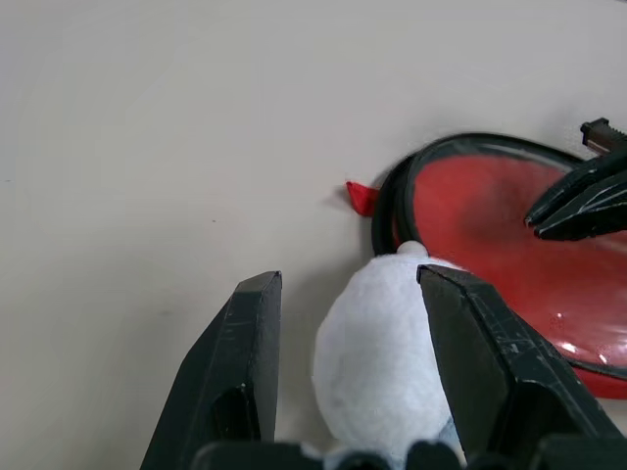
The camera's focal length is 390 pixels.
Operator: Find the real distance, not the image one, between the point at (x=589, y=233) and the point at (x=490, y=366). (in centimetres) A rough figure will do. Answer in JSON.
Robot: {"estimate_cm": 14}
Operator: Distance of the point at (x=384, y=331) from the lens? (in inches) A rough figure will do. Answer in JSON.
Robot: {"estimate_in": 5}
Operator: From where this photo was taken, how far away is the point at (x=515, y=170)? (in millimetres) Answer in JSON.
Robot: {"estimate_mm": 263}
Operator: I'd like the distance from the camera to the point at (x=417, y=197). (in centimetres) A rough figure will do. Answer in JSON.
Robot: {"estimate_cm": 23}
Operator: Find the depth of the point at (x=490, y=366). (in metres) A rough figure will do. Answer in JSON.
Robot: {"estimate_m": 0.07}
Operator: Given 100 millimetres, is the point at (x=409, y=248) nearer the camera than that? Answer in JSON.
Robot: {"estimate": false}
